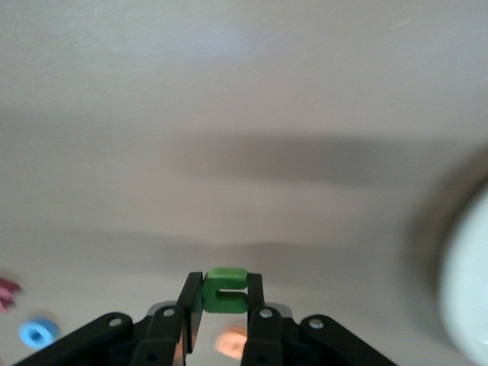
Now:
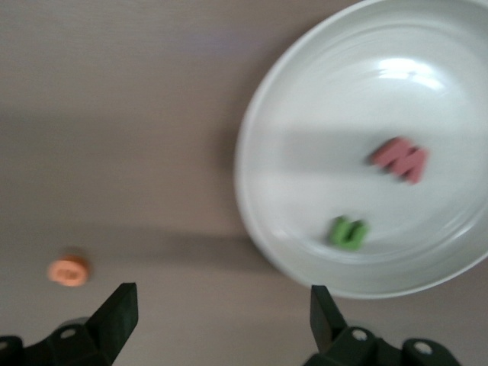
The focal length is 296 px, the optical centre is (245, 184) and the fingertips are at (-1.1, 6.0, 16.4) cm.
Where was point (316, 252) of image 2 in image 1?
out of view
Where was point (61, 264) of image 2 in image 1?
[227, 335]
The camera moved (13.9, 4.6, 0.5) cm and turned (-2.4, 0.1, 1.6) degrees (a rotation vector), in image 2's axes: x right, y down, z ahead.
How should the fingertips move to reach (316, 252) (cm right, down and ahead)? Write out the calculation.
In image 1: out of view, so can't triangulate
Depth by eye ≈ 22.3 cm
Right of the camera = (x - centre x) × depth / focal length = (316 - 245) × 22.3 / 296 = 5.3 cm
Down from the camera = (y - centre y) × depth / focal length = (252 - 184) × 22.3 / 296 = 5.1 cm
From the fingertips = (right, down, depth) - fingertips = (5.3, 5.1, 22.3) - (-1.1, 6.0, 16.4) = (6.4, -0.9, 5.9) cm
Between the fingers? no
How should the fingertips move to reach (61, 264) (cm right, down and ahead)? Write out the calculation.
In image 1: (227, 335)
Lens distortion: small
Corrected for the turn = (227, 335) rotated by (2.4, -0.1, -1.6) degrees = (231, 320)
Disparity in x = 231 - 61 = 170 px
Pixels from centre = 231 - 245 = -14 px
Depth = (focal length × move right - pixels from centre × move ahead) / disparity = (296 × 13.9 - (-14) × 0.5) / 170 = (4114.4 - (-7)) / 170 = 4121.4 / 170 = 24.2 cm
Right of the camera ≈ -15.3 cm
Down from the camera ≈ 6.6 cm
From the fingertips = (right, down, depth) - fingertips = (-15.3, 6.6, 24.2) - (-1.1, 6.0, 16.4) = (-14.2, 0.6, 7.8) cm
Between the fingers? no
